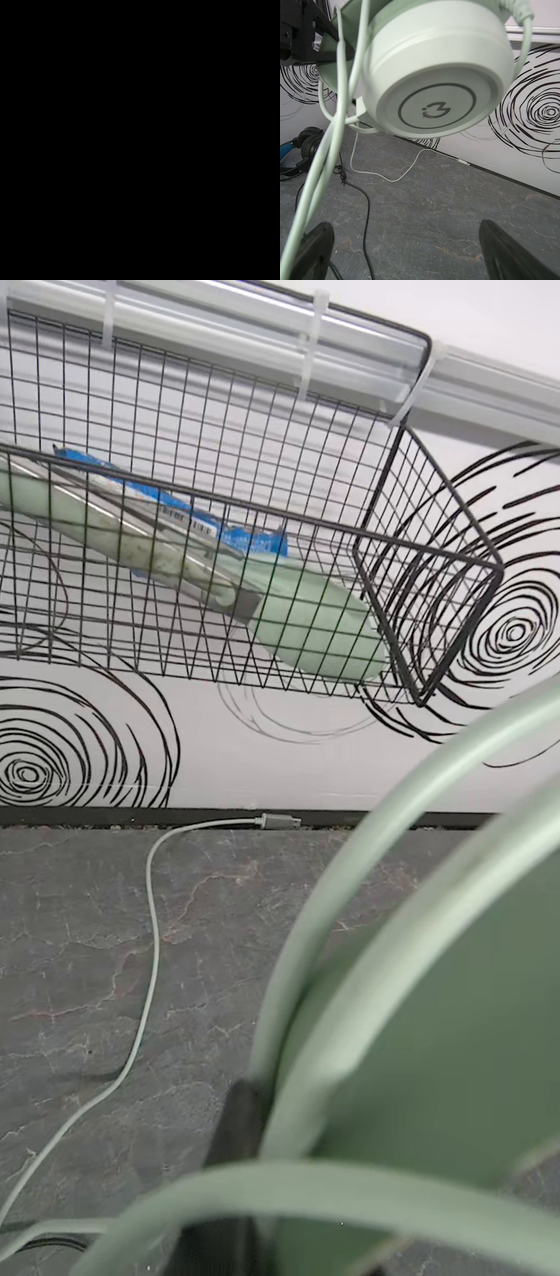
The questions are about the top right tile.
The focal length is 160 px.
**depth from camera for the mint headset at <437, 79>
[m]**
0.083

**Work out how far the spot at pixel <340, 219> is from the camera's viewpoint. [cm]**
40.9

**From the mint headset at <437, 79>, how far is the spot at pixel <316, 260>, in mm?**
105

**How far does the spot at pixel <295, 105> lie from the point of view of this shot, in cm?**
65.2

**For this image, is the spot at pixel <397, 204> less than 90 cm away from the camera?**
Yes

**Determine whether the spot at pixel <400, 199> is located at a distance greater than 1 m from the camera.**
No

